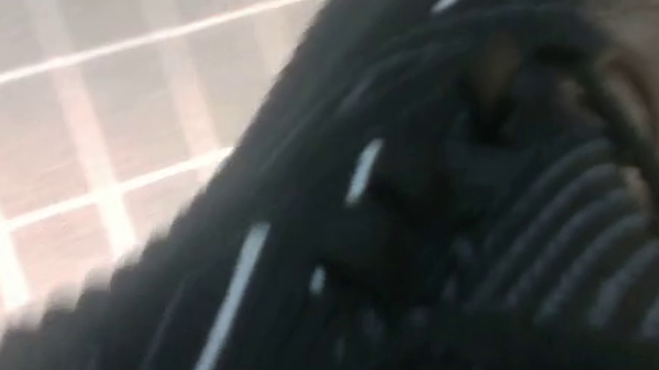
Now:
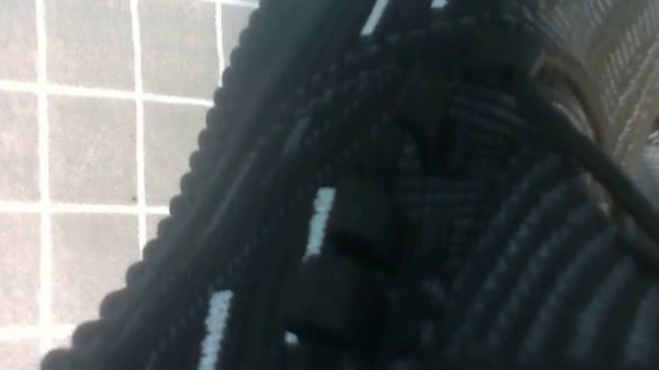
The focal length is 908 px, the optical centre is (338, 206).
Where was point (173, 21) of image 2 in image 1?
out of view
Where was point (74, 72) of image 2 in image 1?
out of view
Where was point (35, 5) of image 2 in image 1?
out of view
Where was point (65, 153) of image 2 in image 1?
out of view
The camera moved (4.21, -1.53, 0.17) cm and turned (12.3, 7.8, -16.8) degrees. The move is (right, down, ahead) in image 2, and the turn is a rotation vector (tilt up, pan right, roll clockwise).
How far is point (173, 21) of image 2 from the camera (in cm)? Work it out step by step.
Same point in image 1: out of view, so can't triangulate
Depth ≈ 40.0 cm
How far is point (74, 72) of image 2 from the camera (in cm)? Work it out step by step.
Same point in image 1: out of view, so can't triangulate
Depth ≈ 37.2 cm
